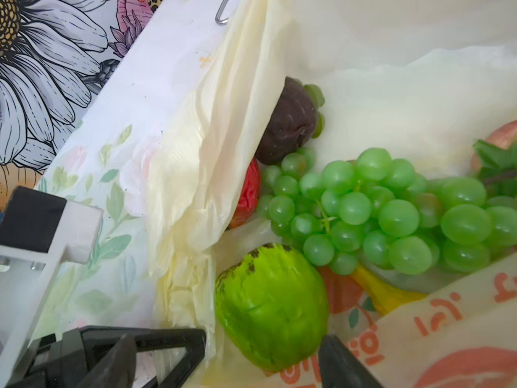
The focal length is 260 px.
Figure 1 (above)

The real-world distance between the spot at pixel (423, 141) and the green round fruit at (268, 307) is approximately 0.17 meters.
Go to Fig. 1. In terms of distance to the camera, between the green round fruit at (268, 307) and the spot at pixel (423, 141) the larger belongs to the spot at pixel (423, 141).
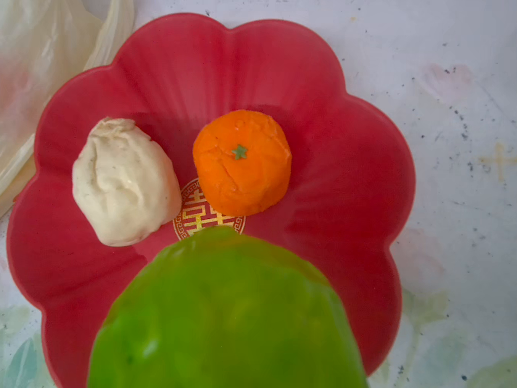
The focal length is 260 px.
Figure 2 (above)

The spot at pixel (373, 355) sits 0.09 meters from the camera.
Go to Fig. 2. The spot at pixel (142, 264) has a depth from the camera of 0.19 meters.
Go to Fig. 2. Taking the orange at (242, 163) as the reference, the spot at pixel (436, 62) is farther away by 0.07 meters.
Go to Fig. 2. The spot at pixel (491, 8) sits 0.23 meters from the camera.
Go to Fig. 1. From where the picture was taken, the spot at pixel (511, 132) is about 0.16 meters away.
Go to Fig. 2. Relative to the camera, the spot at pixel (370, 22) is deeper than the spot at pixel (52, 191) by 0.06 meters.
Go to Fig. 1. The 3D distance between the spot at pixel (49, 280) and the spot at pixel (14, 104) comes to 0.36 meters.
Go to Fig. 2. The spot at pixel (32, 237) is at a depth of 0.16 meters.
